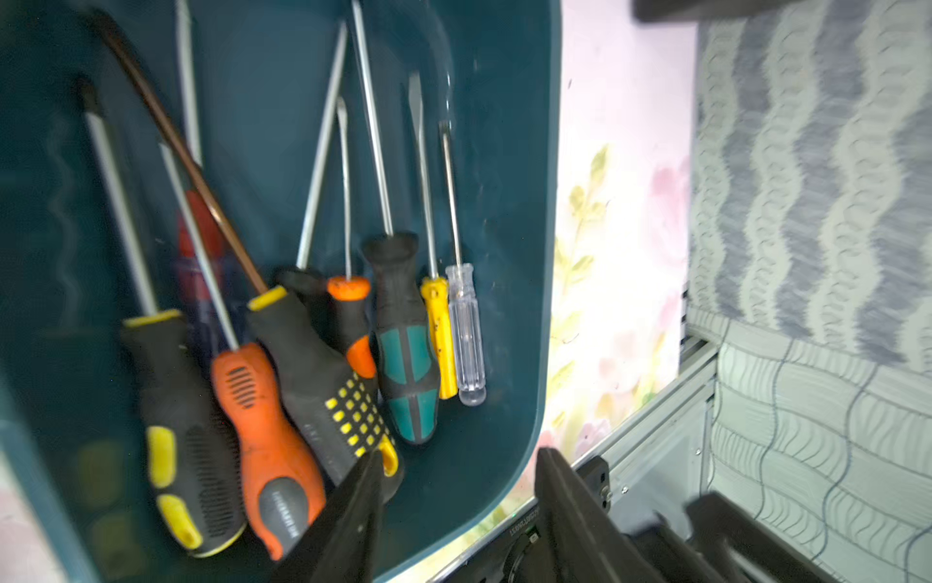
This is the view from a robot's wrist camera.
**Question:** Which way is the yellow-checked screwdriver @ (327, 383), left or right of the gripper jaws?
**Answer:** left

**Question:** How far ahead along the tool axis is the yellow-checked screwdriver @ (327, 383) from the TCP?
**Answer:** 1.6 inches

